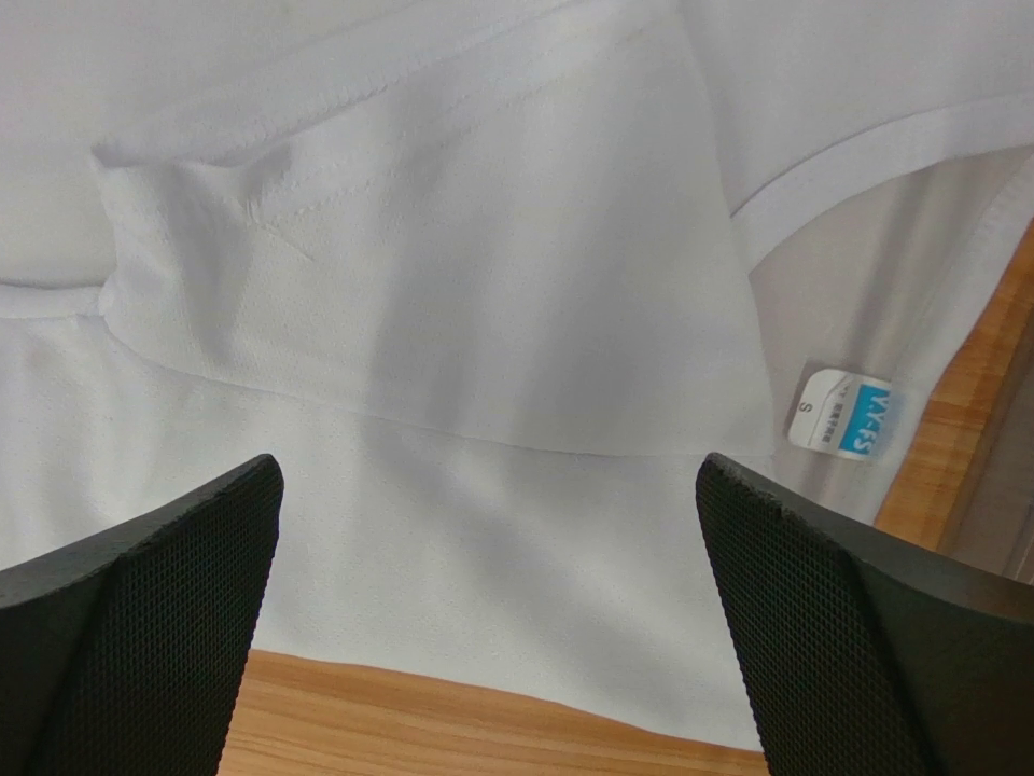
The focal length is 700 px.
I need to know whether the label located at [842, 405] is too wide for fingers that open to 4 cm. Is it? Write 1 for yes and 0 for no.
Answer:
0
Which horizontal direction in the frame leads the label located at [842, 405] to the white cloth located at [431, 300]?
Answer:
Left.
